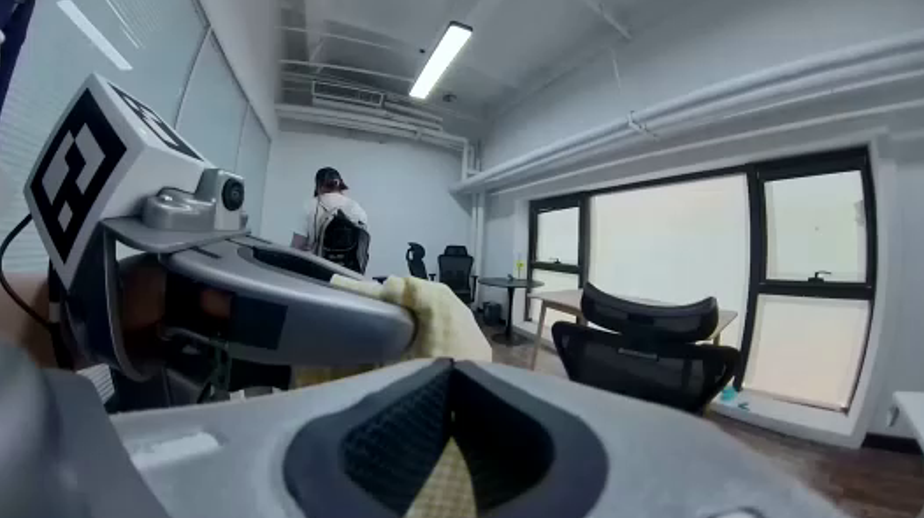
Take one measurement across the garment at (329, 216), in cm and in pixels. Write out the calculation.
True size ≈ 49.0 cm
Endpoints: (296, 231), (359, 203)
Size in the image = √((359 - 296)² + (231 - 203)²) = 69 px
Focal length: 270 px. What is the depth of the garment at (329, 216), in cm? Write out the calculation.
Distance = focal length × true size / size in the image = 270 × 49.0 / 69 = 191.7 cm
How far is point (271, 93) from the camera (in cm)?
292.9
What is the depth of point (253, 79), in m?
2.211
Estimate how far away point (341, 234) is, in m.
1.770
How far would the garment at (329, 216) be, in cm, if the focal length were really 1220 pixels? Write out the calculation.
Distance = focal length × true size / size in the image = 1220 × 49.0 / 69 = 866.4 cm
